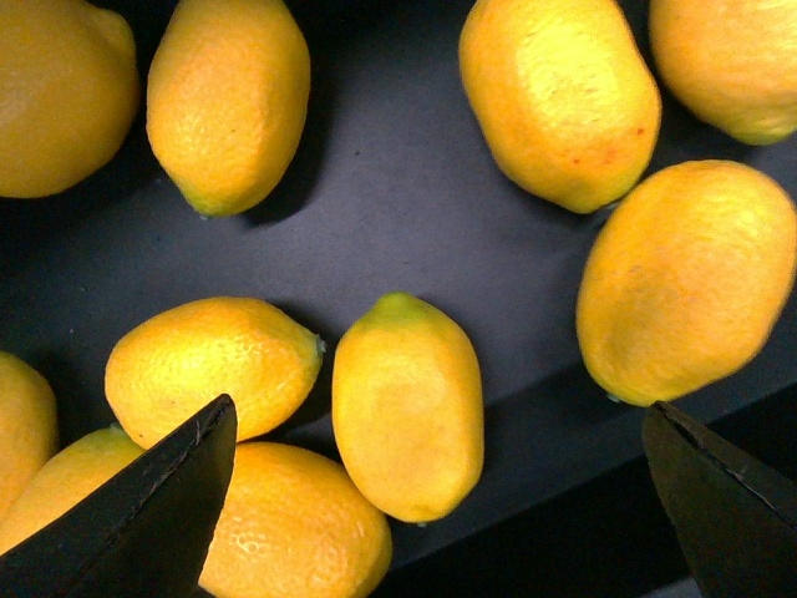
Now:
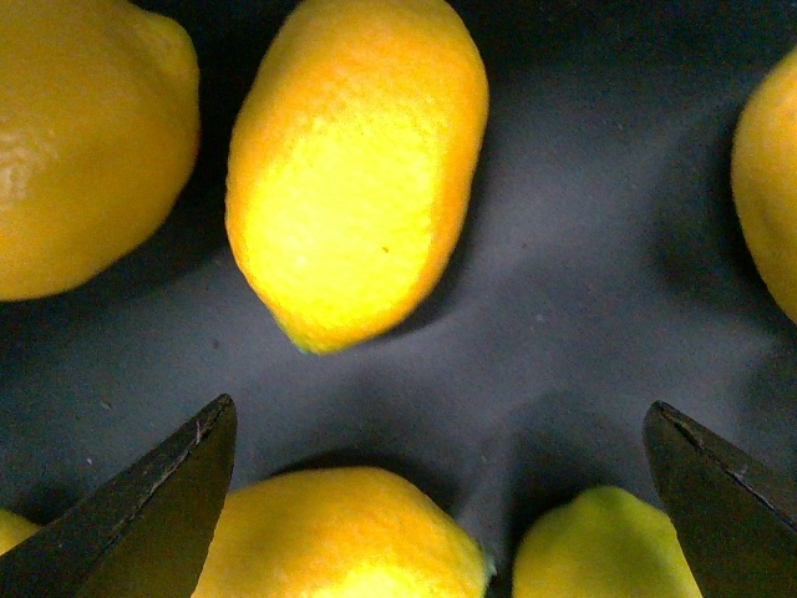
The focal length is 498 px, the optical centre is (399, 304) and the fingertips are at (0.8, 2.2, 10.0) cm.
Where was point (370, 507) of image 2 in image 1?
[240, 305]
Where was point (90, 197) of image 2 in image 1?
[64, 116]
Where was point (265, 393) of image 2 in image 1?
[192, 267]
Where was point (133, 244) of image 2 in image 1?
[97, 162]
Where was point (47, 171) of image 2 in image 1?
[36, 95]
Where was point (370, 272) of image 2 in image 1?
[225, 145]
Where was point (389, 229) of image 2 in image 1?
[234, 118]
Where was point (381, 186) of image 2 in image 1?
[227, 92]
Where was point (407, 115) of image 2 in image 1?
[239, 50]
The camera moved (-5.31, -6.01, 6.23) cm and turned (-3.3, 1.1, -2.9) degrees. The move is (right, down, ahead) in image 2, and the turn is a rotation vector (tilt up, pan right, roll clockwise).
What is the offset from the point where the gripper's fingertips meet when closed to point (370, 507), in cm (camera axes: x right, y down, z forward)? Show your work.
In image 1: (240, 305)
Lens distortion: small
Corrected for the turn = (240, 305) rotated by (3.3, -1.1, 2.9) degrees = (230, 268)
Parallax in y = 268 - 507 = -239 px
Pixels from centre = 268 - 304 = -36 px
Depth = (focal length * move down - pixels from centre * move ahead) / parallax = (498 * (-6.01) - (-36) * 6.23) / (-239) = (-2992.98 - (-224.28)) / (-239) = -2768.7 / (-239) = 11.6 cm
Right of the camera = (x - centre x) * depth / focal length = (370 - 399) * 11.6 / 498 = -0.7 cm
Down from the camera = (y - centre y) * depth / focal length = (507 - 304) * 11.6 / 498 = 4.7 cm
From the fingertips = (right, down, depth) - fingertips = (-0.7, 4.7, 11.6) - (0.8, 2.2, 10.0) = (-1.5, 2.5, 1.6) cm
Is that point where the fingertips would close? no
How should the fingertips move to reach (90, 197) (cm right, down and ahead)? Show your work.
In image 1: (64, 116)
Lens distortion: small
Corrected for the turn = (64, 116) rotated by (3.3, -1.1, 2.9) degrees = (52, 62)
Parallax in y = 62 - 197 = -135 px
Pixels from centre = 62 - 304 = -242 px
Depth = (focal length * move down - pixels from centre * move ahead) / parallax = (498 * (-6.01) - (-242) * 6.23) / (-135) = (-2992.98 - (-1507.66)) / (-135) = -1485.32 / (-135) = 11.0 cm
Right of the camera = (x - centre x) * depth / focal length = (90 - 399) * 11.0 / 498 = -6.8 cm
Down from the camera = (y - centre y) * depth / focal length = (197 - 304) * 11.0 / 498 = -2.4 cm
From the fingertips = (right, down, depth) - fingertips = (-6.8, -2.4, 11.0) - (0.8, 2.2, 10.0) = (-7.6, -4.6, 1.0) cm
Is that point where the fingertips would close? no
